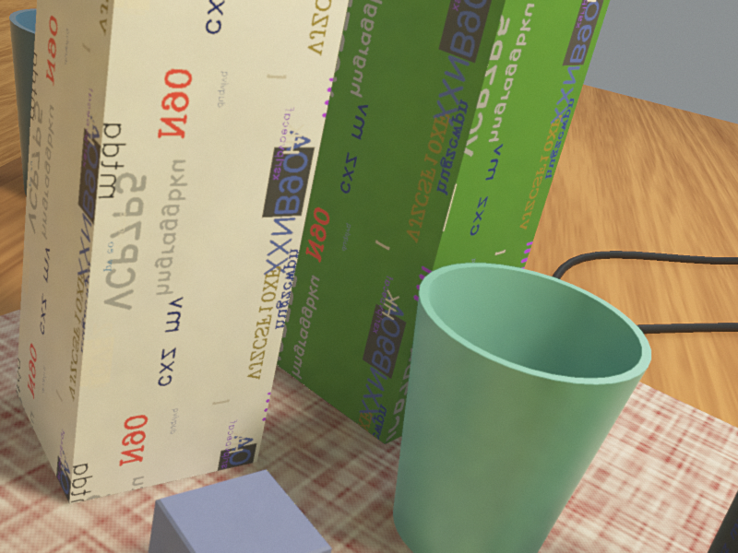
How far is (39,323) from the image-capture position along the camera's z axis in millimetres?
311

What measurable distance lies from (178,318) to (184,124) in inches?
2.58

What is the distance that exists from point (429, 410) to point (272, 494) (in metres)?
0.057

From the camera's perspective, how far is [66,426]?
294 mm

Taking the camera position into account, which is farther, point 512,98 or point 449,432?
point 512,98

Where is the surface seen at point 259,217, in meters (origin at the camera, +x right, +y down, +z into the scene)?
(-0.035, -0.019, 0.286)

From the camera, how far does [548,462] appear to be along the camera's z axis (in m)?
0.278

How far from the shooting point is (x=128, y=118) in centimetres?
24.6

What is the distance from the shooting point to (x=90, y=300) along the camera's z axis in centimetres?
26.7

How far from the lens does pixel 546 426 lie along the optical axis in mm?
269

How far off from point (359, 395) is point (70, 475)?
4.85 inches

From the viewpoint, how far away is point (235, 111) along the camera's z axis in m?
0.263

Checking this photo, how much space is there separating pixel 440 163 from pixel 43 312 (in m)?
0.148

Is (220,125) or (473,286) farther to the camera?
(473,286)

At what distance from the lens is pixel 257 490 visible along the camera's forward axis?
0.269 m

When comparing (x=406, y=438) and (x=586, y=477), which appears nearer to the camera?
(x=406, y=438)

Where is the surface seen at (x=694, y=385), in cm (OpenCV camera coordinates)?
(17.4, 5.8, 47.7)
